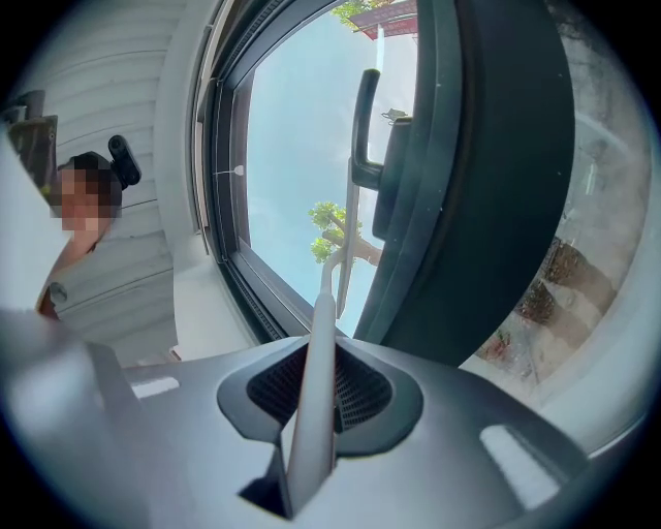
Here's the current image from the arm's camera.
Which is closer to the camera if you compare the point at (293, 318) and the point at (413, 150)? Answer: the point at (413, 150)
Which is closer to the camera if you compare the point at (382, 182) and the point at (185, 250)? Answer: the point at (382, 182)
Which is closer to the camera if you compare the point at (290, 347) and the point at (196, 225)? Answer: the point at (290, 347)
